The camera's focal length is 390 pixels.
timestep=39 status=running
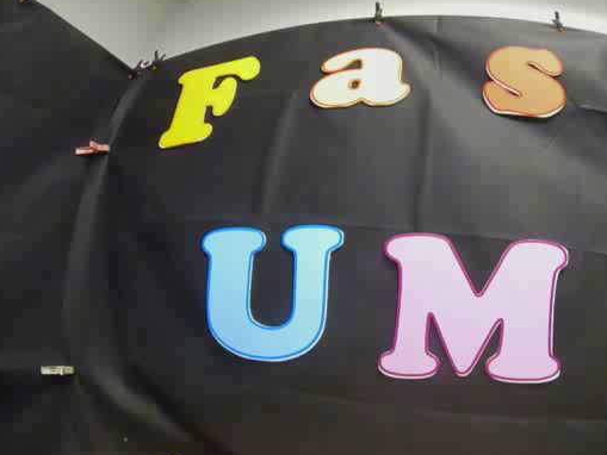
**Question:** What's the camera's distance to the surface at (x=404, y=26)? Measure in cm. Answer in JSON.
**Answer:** {"estimate_cm": 88.2}

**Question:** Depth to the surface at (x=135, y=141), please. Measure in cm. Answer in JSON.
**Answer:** {"estimate_cm": 113.2}

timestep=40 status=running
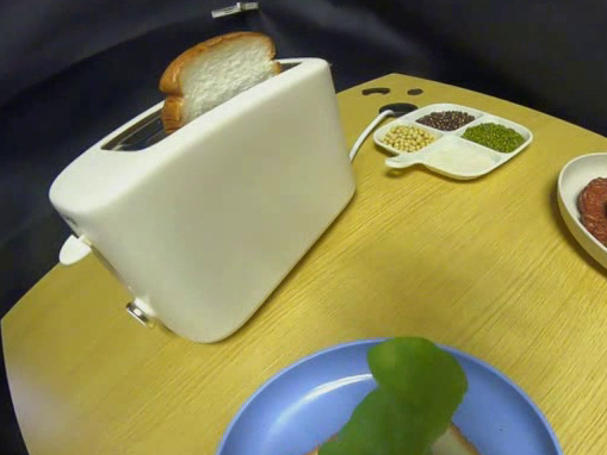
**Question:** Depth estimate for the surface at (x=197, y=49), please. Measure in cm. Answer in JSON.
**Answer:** {"estimate_cm": 21.7}

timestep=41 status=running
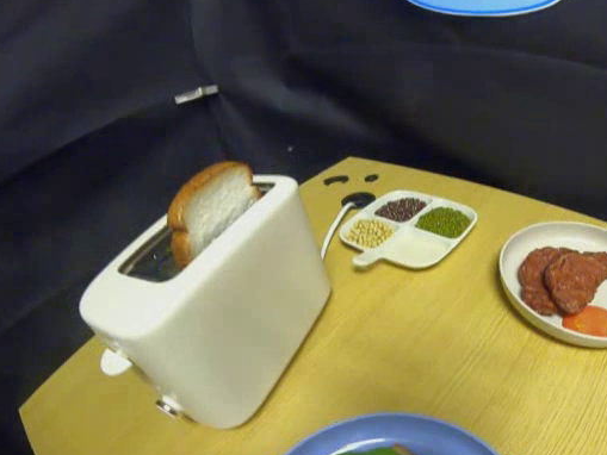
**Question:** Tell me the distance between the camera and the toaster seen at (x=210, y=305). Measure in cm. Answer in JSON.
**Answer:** {"estimate_cm": 27.3}

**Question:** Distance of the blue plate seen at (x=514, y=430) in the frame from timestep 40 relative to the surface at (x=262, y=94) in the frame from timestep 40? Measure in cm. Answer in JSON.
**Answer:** {"estimate_cm": 27.9}

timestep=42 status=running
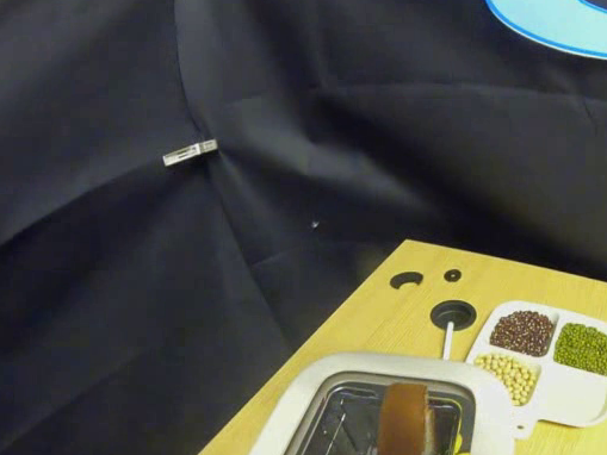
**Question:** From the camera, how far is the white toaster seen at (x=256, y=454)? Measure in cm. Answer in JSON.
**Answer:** {"estimate_cm": 15.6}

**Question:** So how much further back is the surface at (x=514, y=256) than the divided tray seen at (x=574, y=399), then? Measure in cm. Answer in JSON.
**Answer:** {"estimate_cm": 28.9}

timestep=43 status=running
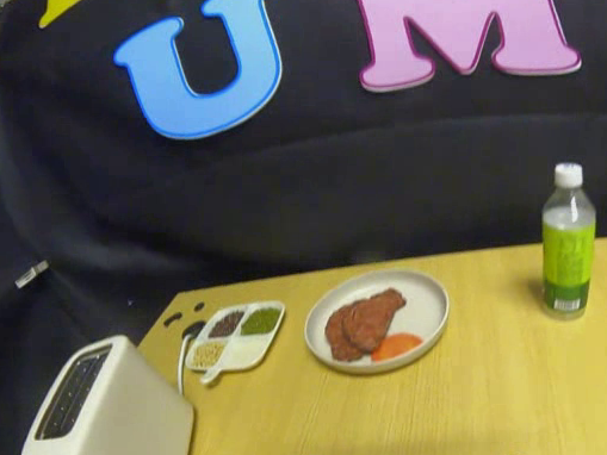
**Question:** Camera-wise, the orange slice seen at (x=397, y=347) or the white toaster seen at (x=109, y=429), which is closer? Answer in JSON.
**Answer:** {"estimate": "white toaster"}

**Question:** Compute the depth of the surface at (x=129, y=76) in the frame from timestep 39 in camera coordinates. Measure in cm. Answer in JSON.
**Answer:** {"estimate_cm": 127.1}

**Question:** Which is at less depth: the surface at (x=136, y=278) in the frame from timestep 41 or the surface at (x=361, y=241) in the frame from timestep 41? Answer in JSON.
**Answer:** {"estimate": "surface at (x=136, y=278) in the frame from timestep 41"}

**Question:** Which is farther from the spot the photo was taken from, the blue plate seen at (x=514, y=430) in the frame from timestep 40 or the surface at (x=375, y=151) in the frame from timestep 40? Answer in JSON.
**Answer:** {"estimate": "surface at (x=375, y=151) in the frame from timestep 40"}

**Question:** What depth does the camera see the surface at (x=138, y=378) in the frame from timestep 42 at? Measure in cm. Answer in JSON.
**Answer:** {"estimate_cm": 65.8}

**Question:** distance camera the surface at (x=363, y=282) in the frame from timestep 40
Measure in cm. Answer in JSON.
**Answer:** {"estimate_cm": 29.6}

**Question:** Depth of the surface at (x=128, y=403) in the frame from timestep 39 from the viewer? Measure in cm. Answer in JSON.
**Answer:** {"estimate_cm": 92.4}

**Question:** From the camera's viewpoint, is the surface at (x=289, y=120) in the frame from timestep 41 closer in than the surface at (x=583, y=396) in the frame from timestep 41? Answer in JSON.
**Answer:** {"estimate": false}

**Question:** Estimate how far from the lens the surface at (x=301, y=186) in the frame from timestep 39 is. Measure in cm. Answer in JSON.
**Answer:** {"estimate_cm": 85.1}

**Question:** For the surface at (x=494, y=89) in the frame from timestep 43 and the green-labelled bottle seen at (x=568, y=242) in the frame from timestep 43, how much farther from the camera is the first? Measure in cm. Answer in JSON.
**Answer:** {"estimate_cm": 18.6}

